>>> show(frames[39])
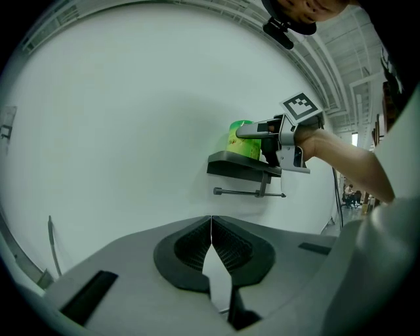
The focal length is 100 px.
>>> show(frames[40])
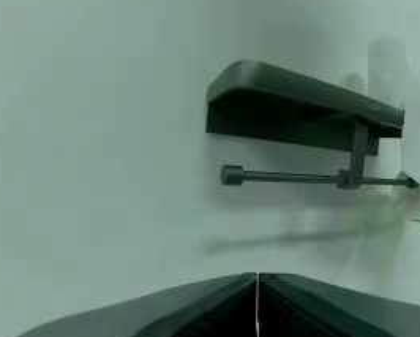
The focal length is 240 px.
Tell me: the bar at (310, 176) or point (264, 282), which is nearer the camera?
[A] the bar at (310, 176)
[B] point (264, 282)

B

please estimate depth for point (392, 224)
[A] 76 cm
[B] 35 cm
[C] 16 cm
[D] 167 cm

B

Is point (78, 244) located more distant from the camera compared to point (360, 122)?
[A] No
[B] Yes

B

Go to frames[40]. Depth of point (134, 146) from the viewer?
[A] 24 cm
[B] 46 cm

A

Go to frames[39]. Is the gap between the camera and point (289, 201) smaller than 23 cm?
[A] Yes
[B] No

B

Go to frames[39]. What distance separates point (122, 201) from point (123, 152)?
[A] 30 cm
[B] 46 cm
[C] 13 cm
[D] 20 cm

C

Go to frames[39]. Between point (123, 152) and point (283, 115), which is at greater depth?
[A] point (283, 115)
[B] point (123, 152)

B

